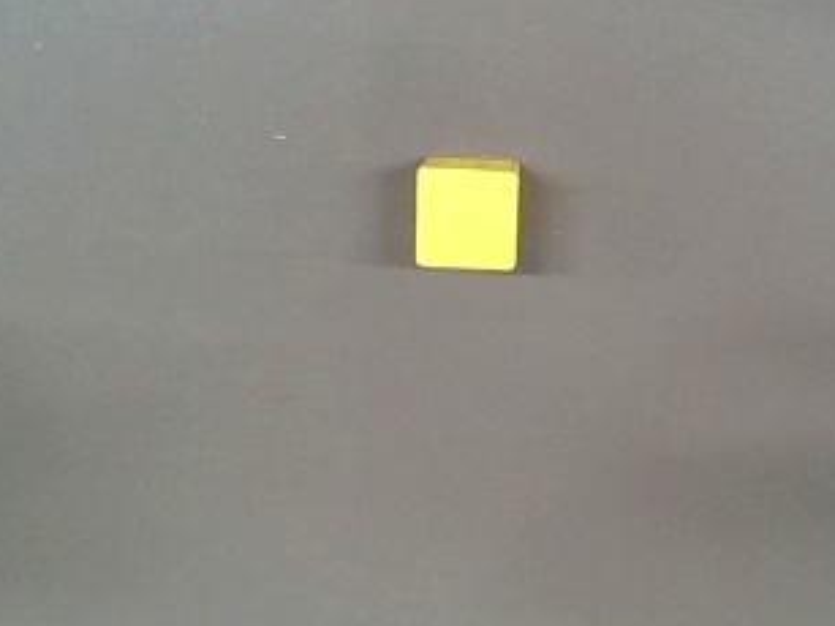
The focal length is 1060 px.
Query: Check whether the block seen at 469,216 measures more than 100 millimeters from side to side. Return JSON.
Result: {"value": false}
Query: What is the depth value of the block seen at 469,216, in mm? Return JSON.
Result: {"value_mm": 515}
